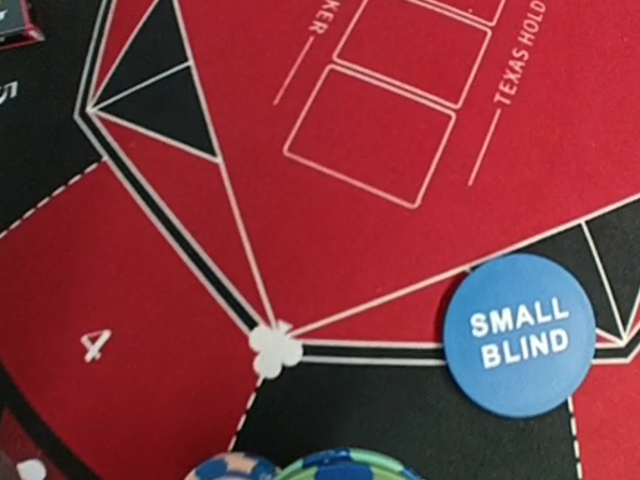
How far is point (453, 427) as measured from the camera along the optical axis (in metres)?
0.14

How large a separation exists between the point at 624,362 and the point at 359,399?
8.6 cm

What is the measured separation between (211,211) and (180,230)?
0.039ft

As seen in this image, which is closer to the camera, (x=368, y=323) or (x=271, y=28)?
(x=368, y=323)

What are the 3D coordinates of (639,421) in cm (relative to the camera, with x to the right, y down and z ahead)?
(10.4, 5.8, 13.0)

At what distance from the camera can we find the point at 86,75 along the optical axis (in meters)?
0.17

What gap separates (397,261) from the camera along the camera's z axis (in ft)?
0.48

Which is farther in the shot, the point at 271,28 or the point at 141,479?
the point at 271,28

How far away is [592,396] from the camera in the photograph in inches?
5.26

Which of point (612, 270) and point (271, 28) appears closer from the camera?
point (612, 270)

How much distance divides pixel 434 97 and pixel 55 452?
178mm

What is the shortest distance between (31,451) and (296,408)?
0.334ft

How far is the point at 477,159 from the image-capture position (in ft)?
0.49

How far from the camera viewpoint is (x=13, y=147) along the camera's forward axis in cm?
16.9

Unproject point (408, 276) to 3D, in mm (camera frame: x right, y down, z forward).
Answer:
(26, 11, 146)

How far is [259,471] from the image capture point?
134 millimetres

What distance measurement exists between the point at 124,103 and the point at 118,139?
14 mm

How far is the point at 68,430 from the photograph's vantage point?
5.83 inches

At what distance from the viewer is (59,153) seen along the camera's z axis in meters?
0.17

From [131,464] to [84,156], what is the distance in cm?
10.8

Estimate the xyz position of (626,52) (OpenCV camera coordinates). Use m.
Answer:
(0.113, -0.072, 0.152)
